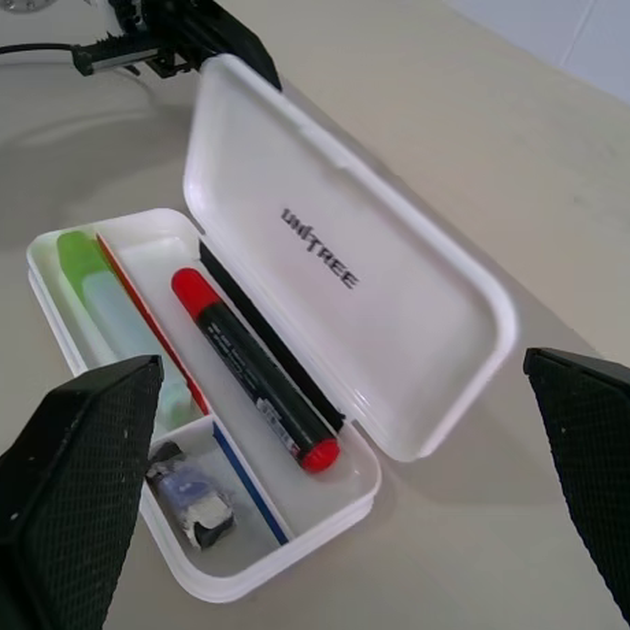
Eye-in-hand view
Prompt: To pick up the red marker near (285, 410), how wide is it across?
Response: Approximately 16 mm.

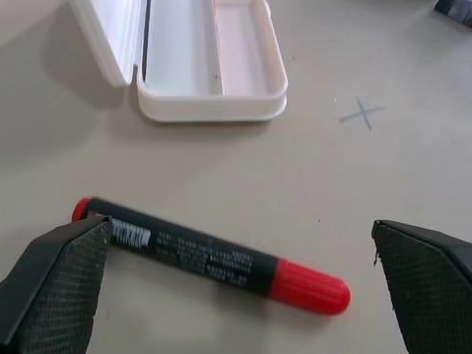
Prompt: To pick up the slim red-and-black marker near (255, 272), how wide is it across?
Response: Approximately 16 mm.

